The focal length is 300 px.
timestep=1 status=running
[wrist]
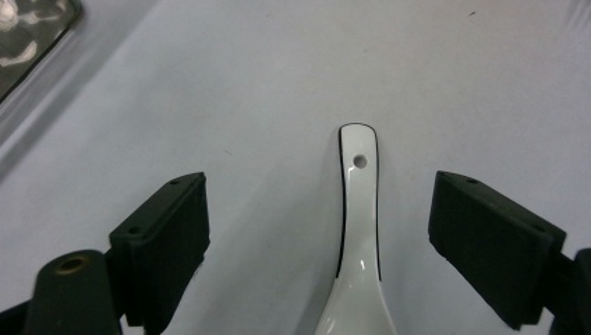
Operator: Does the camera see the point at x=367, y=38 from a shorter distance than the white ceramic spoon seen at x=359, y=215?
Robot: Nope.
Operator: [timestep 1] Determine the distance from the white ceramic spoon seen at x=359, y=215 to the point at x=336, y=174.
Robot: About 22 mm.
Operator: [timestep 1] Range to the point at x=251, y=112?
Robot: About 144 mm.
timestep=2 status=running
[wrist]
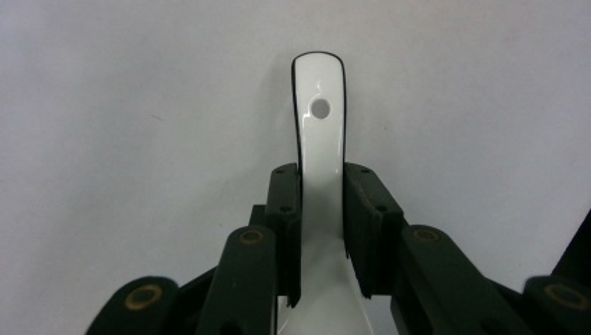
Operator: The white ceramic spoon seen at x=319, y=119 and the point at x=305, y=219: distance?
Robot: About 30 mm.
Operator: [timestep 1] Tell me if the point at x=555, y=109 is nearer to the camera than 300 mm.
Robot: Yep.
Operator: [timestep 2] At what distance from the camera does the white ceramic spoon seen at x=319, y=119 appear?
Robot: About 89 mm.
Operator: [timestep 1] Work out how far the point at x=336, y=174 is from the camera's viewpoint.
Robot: About 141 mm.
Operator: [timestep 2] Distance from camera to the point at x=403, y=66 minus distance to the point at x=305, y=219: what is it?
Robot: About 28 mm.
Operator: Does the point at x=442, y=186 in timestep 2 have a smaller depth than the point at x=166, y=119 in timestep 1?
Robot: Yep.
